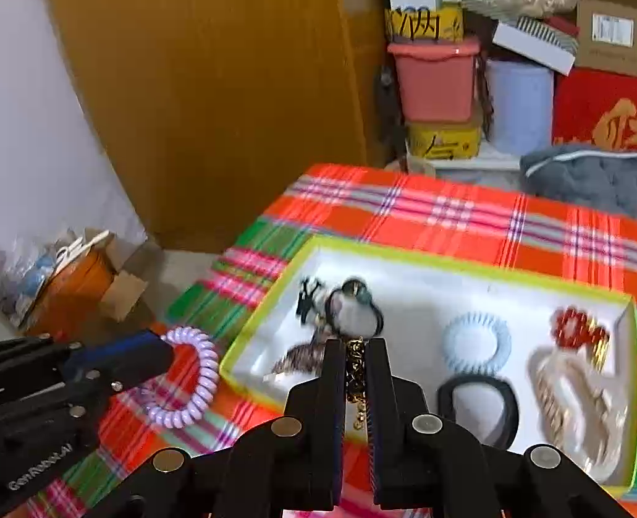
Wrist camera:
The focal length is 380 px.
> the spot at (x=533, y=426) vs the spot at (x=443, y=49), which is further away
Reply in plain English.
That would be the spot at (x=443, y=49).
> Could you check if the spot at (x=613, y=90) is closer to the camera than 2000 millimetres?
yep
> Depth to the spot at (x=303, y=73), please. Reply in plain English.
Around 672 millimetres.
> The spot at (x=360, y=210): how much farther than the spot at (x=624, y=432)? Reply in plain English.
Depth difference is 245 millimetres.
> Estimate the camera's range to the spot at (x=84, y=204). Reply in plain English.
The camera is 1005 millimetres from the spot at (x=84, y=204).
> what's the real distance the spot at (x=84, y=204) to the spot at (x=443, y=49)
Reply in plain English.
roughly 1090 millimetres
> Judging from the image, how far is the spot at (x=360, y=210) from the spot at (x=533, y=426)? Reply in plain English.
278 millimetres or so.
